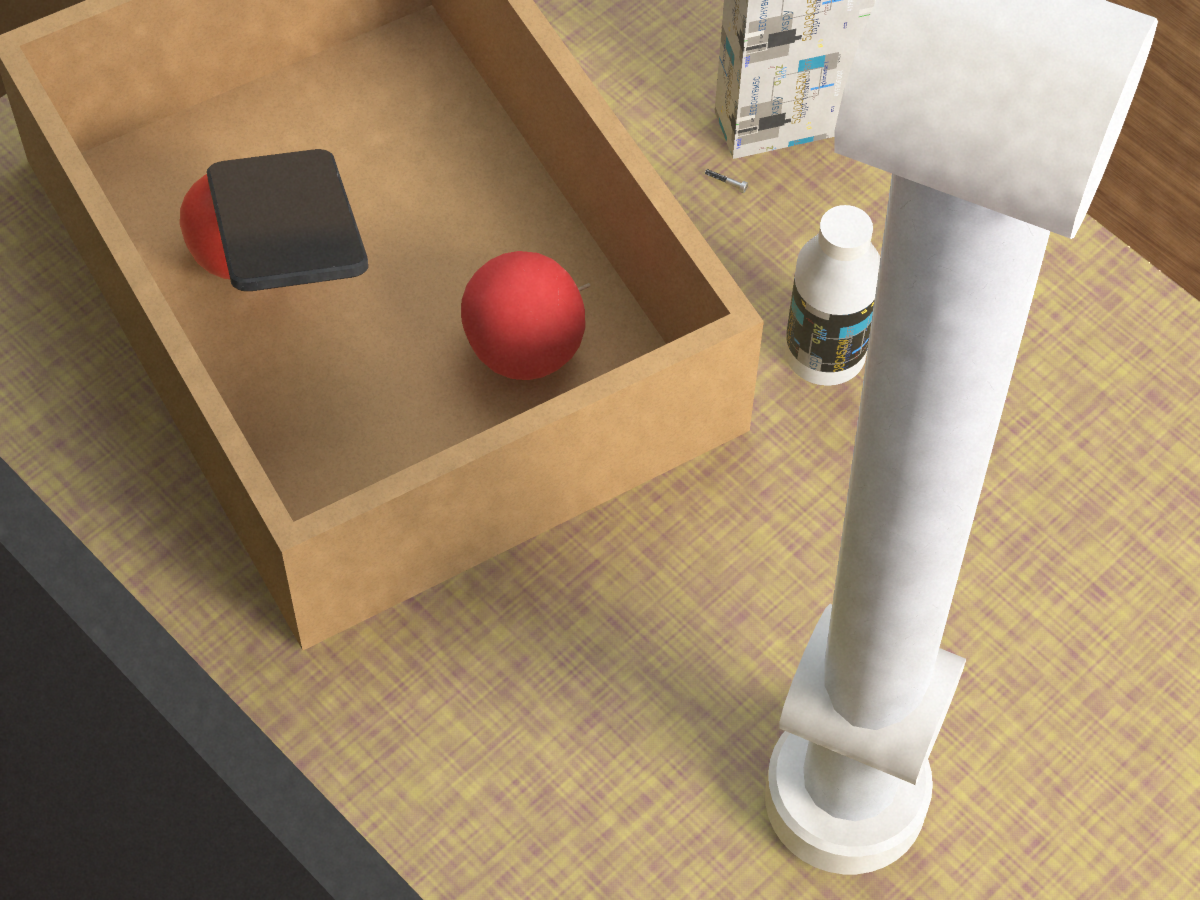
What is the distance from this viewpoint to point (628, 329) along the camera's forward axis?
1.51 meters

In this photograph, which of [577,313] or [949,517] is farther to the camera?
[577,313]

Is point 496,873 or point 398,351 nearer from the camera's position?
point 496,873

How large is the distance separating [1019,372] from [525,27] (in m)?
0.37

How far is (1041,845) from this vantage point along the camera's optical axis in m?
1.34

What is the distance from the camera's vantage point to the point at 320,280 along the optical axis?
4.463 feet

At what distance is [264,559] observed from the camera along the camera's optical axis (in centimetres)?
137.4

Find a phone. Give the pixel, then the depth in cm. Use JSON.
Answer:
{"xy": [285, 220], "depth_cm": 141.0}

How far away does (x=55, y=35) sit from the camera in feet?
4.84

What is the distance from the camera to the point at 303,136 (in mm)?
1581

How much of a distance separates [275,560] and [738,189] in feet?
1.38

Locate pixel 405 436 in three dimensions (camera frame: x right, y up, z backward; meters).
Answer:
(-0.117, 0.008, -1.468)

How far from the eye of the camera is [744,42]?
1.48 metres

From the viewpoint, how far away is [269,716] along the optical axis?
137.7 centimetres

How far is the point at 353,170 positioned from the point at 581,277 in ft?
0.55

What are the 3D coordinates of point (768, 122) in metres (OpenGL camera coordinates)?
(0.107, 0.208, -1.555)

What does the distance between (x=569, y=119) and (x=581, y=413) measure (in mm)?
226

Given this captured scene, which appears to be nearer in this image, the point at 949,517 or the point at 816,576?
the point at 949,517
